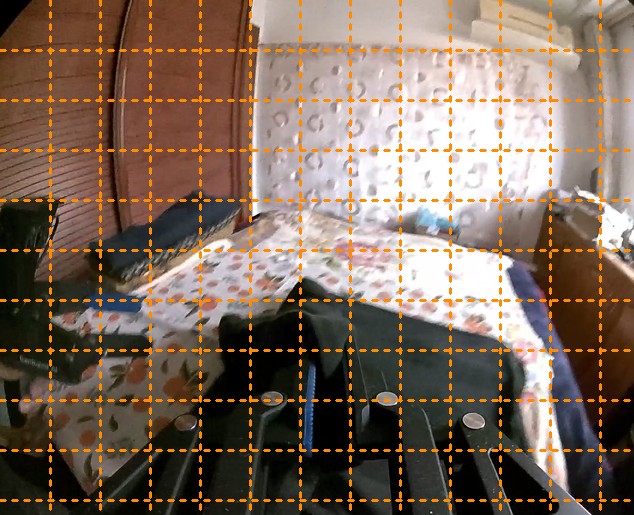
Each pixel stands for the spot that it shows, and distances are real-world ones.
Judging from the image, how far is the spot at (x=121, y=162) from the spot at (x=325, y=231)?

92.9 centimetres

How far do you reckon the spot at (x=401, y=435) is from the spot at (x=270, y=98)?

227.3 centimetres

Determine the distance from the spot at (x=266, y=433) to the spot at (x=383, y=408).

3.3 centimetres

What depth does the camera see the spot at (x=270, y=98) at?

191.2 centimetres

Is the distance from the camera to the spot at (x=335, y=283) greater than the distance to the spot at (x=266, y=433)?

yes

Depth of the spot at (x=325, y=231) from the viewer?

133.5 centimetres

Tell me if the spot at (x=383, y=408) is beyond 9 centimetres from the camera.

no

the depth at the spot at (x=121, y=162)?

71.6 centimetres

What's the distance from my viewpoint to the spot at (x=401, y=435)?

5.9 centimetres

